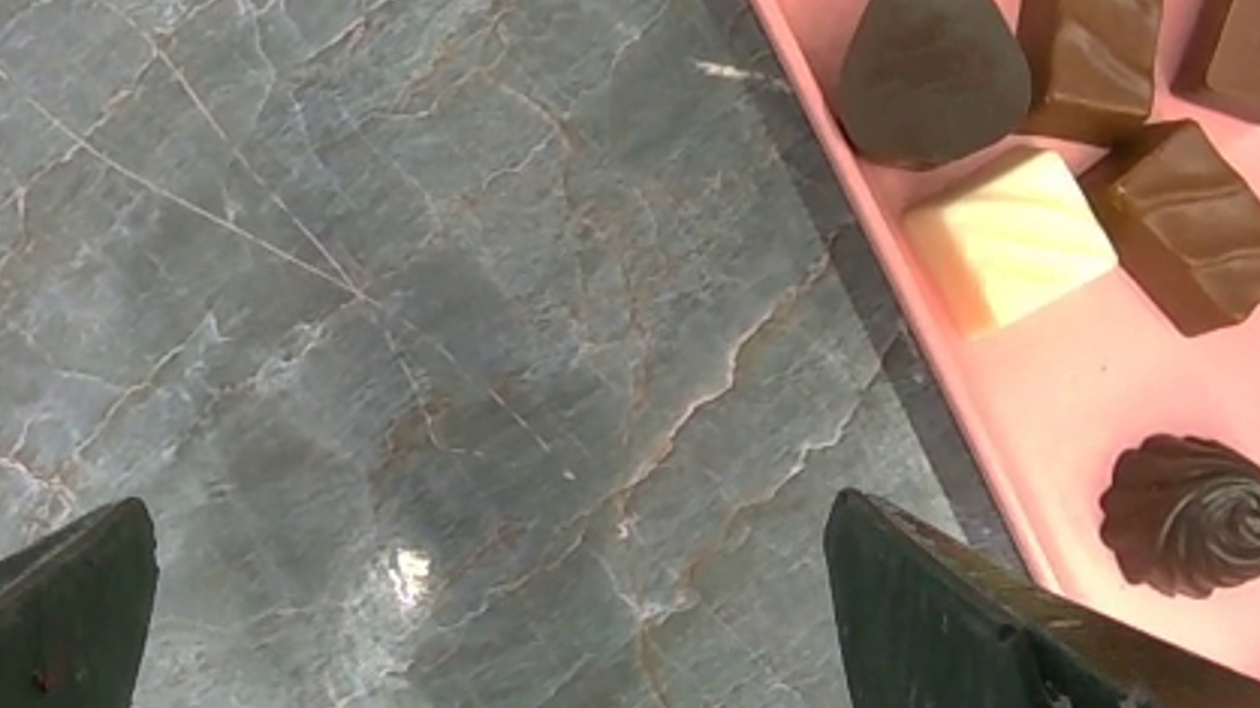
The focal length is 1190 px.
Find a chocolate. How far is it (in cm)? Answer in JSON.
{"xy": [932, 61], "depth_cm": 19.6}
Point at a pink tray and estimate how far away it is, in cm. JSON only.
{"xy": [981, 432], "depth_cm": 20.3}
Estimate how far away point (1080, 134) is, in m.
0.208
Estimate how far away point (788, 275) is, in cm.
21.8
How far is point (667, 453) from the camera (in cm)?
21.8
